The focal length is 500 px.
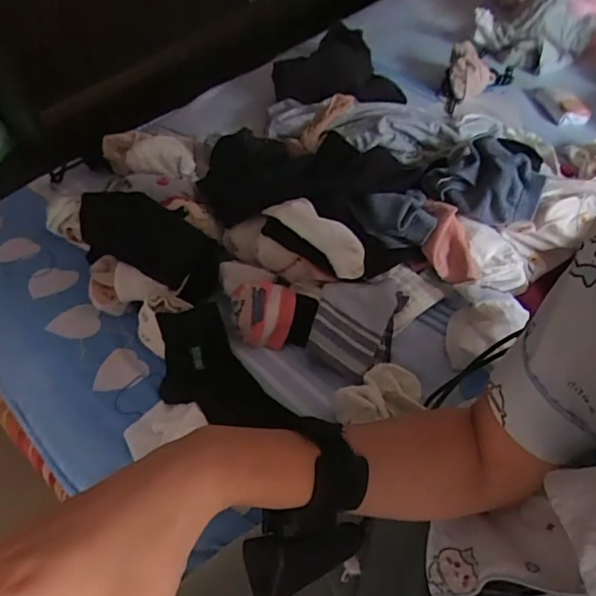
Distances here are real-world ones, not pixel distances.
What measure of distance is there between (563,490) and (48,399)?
1.649 feet

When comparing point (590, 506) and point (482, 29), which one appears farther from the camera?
point (482, 29)

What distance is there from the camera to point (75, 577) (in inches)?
7.79

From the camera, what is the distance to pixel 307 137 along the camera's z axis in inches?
30.73

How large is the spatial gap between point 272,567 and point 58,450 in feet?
1.15

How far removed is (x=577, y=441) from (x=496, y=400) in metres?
0.05

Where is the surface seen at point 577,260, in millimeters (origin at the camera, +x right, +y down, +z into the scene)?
(152, -20, 270)

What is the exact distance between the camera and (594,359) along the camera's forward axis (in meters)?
0.27

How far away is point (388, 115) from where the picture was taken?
728mm

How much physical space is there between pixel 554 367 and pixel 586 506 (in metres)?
0.08

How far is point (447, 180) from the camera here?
0.65 meters

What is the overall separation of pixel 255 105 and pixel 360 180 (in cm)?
46.0

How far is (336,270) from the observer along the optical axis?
58.4 centimetres

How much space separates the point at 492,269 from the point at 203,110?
67.4 cm

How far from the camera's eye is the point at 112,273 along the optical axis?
0.60 m

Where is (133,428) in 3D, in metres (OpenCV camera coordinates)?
(-0.169, 0.134, 0.510)

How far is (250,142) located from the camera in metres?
0.70

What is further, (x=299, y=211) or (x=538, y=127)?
(x=538, y=127)

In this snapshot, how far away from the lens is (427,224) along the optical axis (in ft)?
2.00

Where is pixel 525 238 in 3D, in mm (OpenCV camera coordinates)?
(296, -78, 647)

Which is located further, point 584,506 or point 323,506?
point 323,506

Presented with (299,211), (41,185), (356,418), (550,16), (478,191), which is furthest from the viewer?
(550,16)

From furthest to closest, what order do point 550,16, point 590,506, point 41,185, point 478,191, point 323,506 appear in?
point 550,16 > point 41,185 > point 478,191 > point 323,506 > point 590,506
